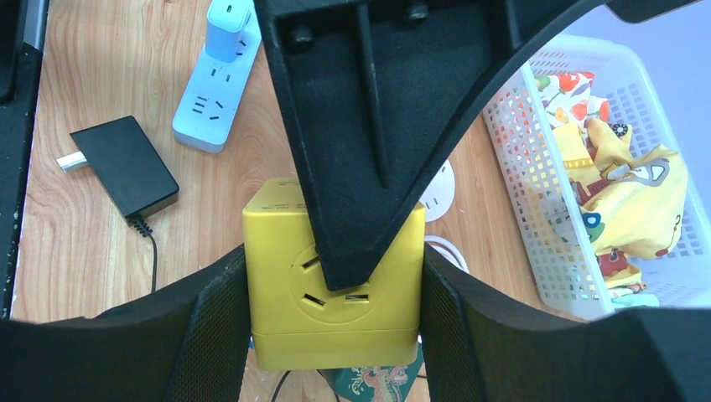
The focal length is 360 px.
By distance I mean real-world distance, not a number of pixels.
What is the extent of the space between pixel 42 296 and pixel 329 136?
0.276 metres

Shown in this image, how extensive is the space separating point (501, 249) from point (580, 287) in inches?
3.66

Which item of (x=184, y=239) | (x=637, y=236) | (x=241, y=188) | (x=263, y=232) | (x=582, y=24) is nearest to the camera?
(x=263, y=232)

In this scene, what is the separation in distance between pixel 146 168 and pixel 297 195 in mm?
199

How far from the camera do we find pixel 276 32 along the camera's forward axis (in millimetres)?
78

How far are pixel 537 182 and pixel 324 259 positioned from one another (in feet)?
1.242

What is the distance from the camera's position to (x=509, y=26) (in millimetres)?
86

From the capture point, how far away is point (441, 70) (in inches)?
3.60

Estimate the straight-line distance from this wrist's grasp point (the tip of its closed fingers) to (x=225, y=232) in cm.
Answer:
19.4

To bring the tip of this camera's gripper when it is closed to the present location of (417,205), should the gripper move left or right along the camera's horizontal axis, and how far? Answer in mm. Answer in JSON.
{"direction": "right", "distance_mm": 27}

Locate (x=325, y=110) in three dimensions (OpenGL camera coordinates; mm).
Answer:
(-7, 22, -90)

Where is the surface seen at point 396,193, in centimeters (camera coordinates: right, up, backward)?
(1.2, 0.1, -10.1)

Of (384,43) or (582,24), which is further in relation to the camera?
(582,24)

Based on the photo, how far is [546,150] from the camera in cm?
38.6

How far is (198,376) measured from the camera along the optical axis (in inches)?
3.38

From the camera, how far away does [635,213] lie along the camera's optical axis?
1.313ft

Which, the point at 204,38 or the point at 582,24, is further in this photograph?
the point at 582,24

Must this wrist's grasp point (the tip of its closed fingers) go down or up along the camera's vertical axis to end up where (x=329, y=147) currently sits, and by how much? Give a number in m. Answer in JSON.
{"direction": "up", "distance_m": 0.033}

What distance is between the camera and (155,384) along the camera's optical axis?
6.8 centimetres

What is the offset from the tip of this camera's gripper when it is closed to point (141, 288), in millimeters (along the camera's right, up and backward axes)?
(-156, -50, -127)

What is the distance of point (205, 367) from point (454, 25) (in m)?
0.105

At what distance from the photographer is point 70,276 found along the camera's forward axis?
0.850ft

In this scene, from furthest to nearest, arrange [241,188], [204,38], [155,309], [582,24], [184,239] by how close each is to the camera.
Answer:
1. [582,24]
2. [204,38]
3. [241,188]
4. [184,239]
5. [155,309]

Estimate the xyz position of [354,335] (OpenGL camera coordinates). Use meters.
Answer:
(0.001, -0.046, -0.122)

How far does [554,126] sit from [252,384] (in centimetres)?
48.3

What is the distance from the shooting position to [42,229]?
259 mm

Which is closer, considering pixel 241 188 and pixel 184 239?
pixel 184 239
